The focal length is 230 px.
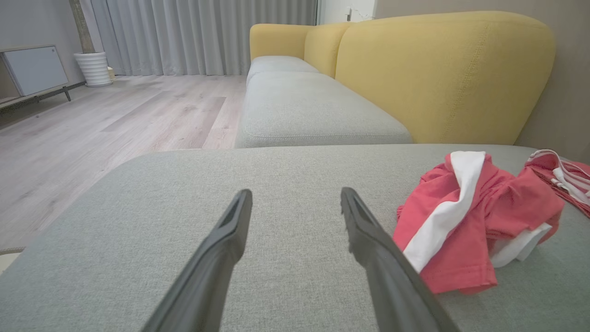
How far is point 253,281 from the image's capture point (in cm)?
22.4

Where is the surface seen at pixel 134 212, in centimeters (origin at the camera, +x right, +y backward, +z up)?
(-22.1, -30.5, -5.0)

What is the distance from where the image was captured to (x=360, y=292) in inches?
8.59

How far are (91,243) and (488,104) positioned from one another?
0.914 meters

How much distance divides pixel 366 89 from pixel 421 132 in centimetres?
47.0

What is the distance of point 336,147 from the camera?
1.666 feet

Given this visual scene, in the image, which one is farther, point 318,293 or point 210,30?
point 210,30

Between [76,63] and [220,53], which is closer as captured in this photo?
[76,63]

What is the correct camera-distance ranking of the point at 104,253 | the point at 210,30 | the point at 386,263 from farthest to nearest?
the point at 210,30, the point at 104,253, the point at 386,263

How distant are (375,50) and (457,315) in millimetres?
1111

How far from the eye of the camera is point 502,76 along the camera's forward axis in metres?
0.576

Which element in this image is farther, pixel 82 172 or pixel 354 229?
pixel 82 172

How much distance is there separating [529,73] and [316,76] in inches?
39.01

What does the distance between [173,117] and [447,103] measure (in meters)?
1.797

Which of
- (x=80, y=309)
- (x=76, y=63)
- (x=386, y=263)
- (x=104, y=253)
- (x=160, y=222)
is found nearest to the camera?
(x=386, y=263)

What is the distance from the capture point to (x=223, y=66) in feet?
11.349

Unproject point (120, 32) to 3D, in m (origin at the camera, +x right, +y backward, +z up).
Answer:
(-2.465, -3.032, 2.024)

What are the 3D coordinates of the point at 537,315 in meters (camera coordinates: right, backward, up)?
(0.238, -0.204, -0.137)

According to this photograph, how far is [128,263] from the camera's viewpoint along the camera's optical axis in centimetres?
23.7

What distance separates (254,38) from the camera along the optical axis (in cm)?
258.6

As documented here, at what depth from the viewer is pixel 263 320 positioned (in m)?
0.197

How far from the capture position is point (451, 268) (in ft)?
0.664

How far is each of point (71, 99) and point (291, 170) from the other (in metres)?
2.930
